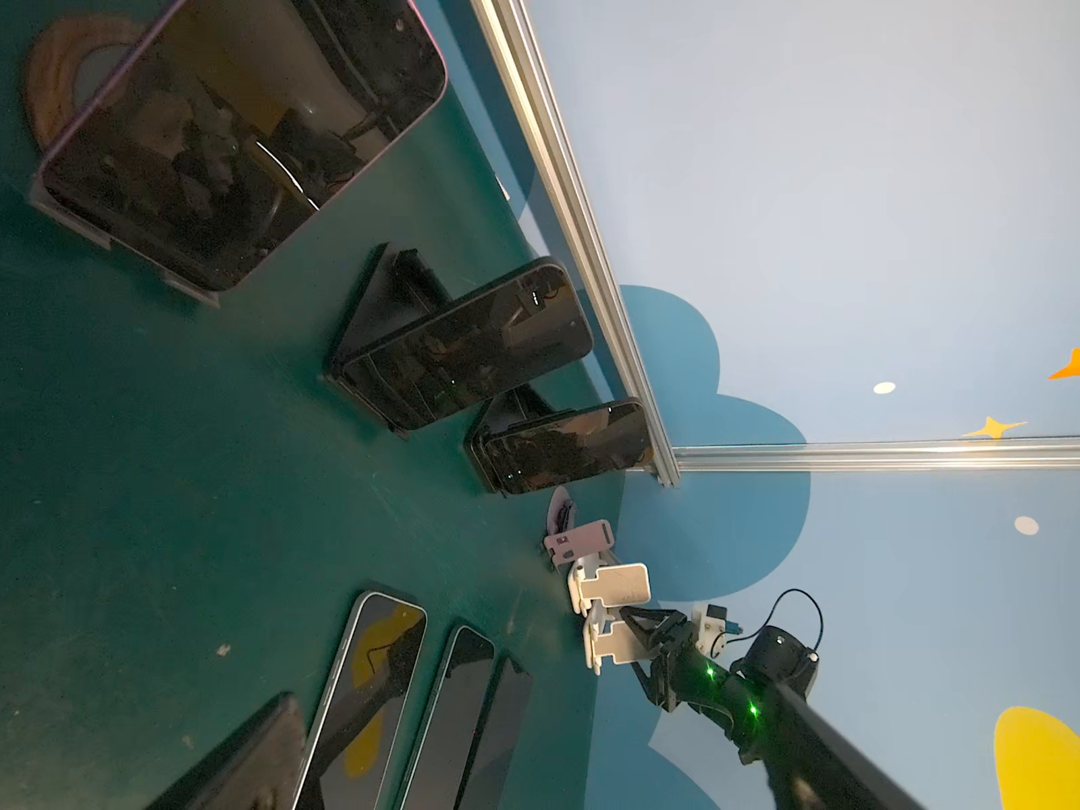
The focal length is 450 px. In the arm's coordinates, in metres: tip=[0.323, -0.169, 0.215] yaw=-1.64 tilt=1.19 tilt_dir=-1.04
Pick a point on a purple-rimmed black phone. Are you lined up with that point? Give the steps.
Purple-rimmed black phone: at (260, 96)
Spot straight below the gripper: (91, 589)
Error right in the picture ≈ 0.000 m
Error up in the picture ≈ 0.161 m
Picture right, in the arm's axes = (cos(yaw), sin(yaw)) = (cos(-1.64), sin(-1.64)) = (-0.069, -0.998)
Picture up, in the arm's axes = (-sin(yaw), cos(yaw)) = (0.998, -0.069)
Move = error right · picture right + error up · picture up = 0.000 · (-0.069, -0.998) + 0.161 · (0.998, -0.069) = (0.161, -0.011) m
New position = tip + move = (0.323, -0.169) + (0.161, -0.011) = (0.484, -0.180) m
Length of the move = √(0.161² + (-0.011)²) = 0.161 m
Lined up (within 0.02 m)? 0.161 ≥ 0.02, so no
